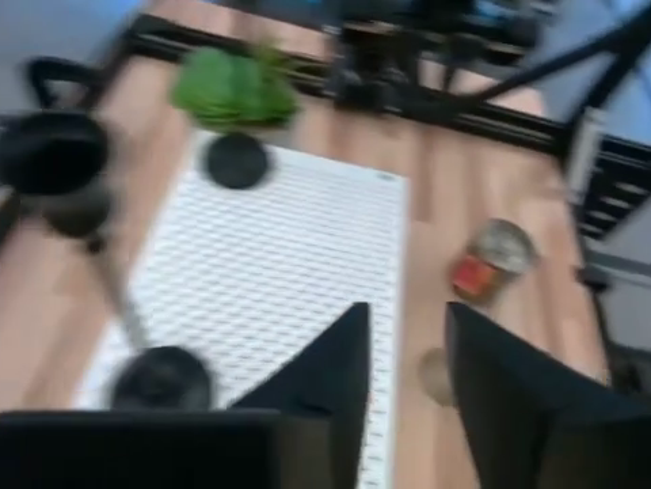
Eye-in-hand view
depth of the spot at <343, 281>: 43 centimeters
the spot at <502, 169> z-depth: 78 centimeters
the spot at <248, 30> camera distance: 86 centimeters
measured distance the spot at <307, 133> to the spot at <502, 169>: 36 centimeters
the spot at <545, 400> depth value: 6 centimeters
